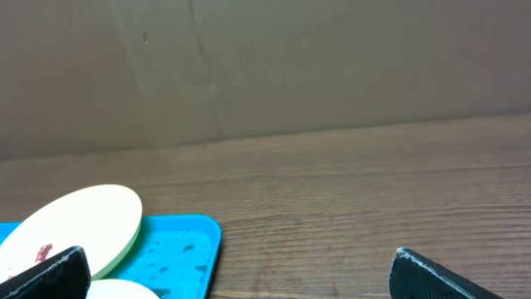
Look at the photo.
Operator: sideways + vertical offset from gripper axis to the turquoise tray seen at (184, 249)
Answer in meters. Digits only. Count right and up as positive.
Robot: -0.064, -0.193
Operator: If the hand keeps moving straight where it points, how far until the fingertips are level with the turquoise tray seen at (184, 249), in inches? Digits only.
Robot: 8.5
